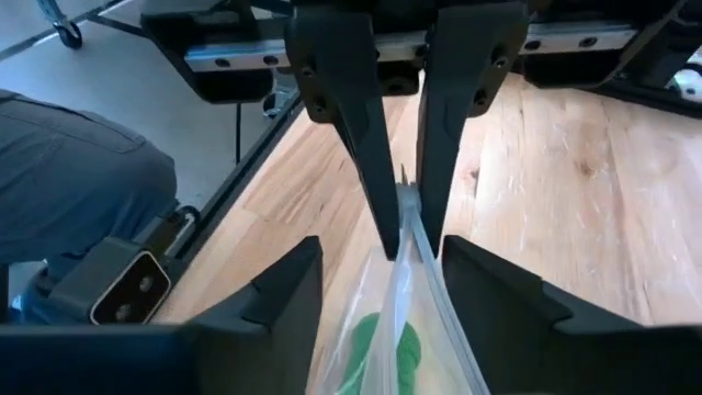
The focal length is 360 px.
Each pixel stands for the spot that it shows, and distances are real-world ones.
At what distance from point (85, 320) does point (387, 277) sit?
0.576 feet

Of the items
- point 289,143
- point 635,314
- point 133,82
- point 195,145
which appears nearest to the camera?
point 635,314

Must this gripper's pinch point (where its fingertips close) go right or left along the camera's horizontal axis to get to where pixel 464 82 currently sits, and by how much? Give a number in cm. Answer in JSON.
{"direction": "right", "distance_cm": 2.5}

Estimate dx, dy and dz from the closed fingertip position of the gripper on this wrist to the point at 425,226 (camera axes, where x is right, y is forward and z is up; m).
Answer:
(0.013, 0.002, 0.009)

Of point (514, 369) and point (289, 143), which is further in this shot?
point (289, 143)

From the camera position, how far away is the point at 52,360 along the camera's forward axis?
0.034 meters

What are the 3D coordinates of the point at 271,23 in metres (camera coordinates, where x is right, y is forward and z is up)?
(-0.031, 0.139, 0.068)

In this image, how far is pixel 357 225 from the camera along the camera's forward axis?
0.918 ft

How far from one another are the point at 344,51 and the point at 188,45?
0.068m

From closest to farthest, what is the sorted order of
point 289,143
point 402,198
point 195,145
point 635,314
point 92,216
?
point 402,198
point 635,314
point 289,143
point 92,216
point 195,145

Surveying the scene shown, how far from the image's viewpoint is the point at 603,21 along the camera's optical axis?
135 mm

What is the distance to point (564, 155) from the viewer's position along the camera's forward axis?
1.171 feet

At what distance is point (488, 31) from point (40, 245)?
22.08 inches

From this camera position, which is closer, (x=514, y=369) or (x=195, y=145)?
(x=514, y=369)

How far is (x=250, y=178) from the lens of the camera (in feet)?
0.988

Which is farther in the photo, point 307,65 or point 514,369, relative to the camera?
point 307,65

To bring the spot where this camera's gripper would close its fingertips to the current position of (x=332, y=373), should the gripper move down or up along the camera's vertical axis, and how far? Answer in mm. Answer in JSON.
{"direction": "down", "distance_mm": 85}

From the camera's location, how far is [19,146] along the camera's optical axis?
424 millimetres

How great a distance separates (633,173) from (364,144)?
36.1 centimetres

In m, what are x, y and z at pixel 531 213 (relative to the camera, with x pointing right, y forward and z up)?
(0.154, 0.303, -0.015)

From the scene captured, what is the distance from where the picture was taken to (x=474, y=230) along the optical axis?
0.937ft

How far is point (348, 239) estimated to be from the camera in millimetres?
270

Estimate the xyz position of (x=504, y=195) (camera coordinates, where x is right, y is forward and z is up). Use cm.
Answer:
(13.5, 31.4, 0.0)

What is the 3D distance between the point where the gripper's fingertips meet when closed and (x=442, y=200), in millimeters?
25

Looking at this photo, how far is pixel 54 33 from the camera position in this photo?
1.774 m

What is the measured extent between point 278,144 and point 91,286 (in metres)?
0.191
